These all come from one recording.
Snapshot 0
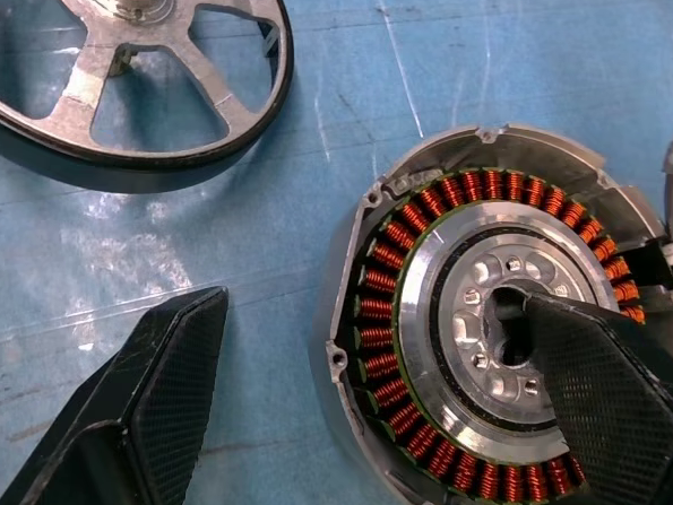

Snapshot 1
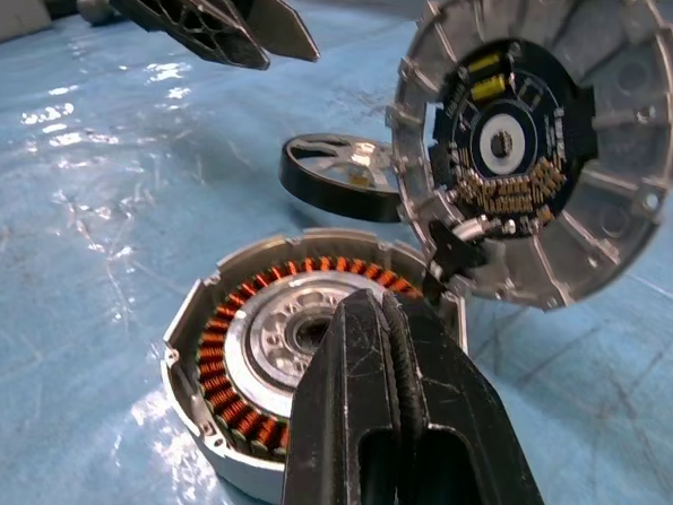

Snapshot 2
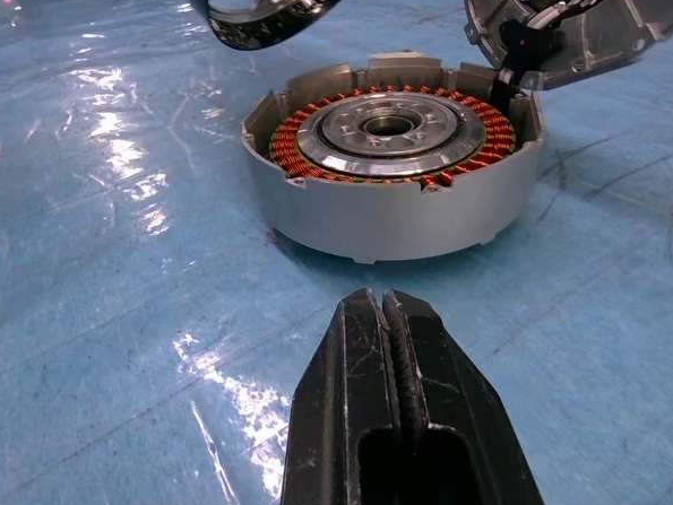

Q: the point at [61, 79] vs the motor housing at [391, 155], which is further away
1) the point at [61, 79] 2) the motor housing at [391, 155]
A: 1
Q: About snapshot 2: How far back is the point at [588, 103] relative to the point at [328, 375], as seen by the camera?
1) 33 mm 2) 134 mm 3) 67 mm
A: 2
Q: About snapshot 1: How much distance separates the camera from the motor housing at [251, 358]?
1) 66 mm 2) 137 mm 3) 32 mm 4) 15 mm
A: 2
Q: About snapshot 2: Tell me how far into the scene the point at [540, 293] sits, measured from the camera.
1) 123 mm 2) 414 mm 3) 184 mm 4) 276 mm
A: 1
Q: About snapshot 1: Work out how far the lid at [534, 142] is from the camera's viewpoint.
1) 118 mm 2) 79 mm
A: 1
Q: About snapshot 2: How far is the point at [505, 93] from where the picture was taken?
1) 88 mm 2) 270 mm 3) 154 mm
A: 3
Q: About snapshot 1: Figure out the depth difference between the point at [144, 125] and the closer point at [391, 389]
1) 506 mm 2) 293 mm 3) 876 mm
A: 2
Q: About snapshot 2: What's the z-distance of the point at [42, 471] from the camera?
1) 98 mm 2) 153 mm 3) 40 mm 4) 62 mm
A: 1
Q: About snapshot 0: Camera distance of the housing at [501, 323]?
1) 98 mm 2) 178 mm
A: 1
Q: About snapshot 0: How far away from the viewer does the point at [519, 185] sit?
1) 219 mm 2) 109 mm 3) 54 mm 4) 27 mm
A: 2
